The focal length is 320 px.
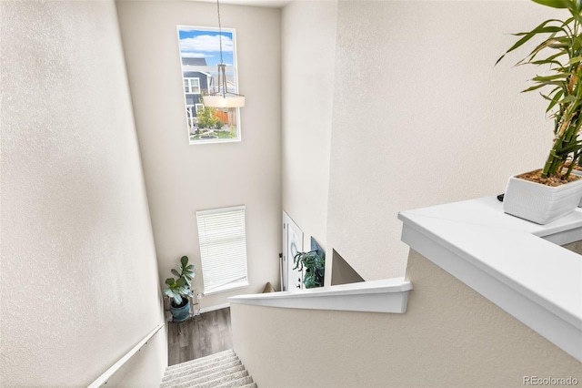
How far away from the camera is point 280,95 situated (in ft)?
18.5

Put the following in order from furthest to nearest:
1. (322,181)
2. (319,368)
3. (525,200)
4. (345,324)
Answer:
(322,181)
(319,368)
(345,324)
(525,200)

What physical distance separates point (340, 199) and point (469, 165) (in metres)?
1.40

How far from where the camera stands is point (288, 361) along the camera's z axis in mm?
1977

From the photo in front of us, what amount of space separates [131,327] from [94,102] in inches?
79.2

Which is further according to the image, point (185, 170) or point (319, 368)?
point (185, 170)

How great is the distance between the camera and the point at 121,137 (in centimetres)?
347

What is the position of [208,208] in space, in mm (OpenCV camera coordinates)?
(-1550, 265, 5969)

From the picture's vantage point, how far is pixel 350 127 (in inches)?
110

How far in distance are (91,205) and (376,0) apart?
8.09ft

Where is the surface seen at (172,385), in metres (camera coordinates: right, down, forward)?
(-1.34, 2.16, 3.58)

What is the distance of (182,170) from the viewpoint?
556cm

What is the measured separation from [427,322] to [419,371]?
160mm

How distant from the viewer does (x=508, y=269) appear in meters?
0.59

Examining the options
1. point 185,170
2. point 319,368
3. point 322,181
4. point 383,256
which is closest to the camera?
point 319,368

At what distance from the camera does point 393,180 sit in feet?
7.71

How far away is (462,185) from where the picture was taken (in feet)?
6.07

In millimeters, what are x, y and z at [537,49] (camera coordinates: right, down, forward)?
(720, -420, 924)

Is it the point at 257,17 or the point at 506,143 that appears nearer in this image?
the point at 506,143

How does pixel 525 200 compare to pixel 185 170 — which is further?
pixel 185 170

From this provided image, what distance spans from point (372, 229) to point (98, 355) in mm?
2089

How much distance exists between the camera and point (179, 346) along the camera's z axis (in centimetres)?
576

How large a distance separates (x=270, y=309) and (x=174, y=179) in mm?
4017
